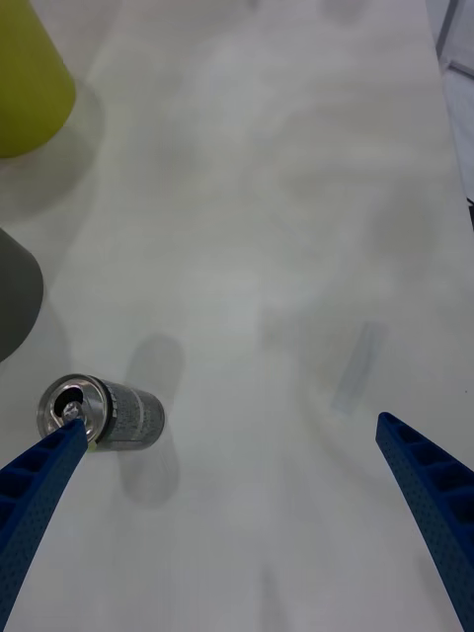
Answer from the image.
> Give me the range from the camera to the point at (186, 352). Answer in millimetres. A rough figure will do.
around 365 mm
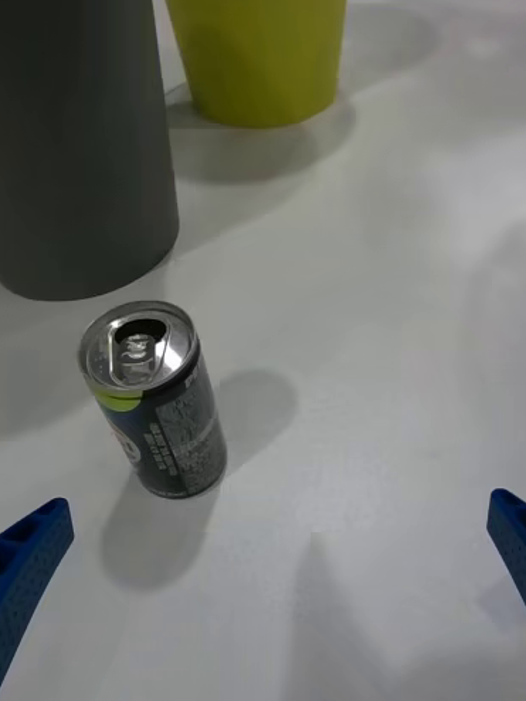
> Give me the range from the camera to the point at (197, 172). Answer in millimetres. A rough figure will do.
around 517 mm
